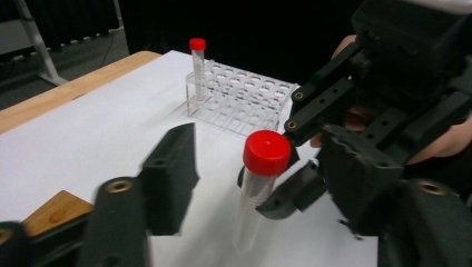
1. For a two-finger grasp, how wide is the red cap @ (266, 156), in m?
I'd estimate 0.020 metres.
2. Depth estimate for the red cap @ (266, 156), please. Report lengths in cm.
Maybe 10.5 centimetres.
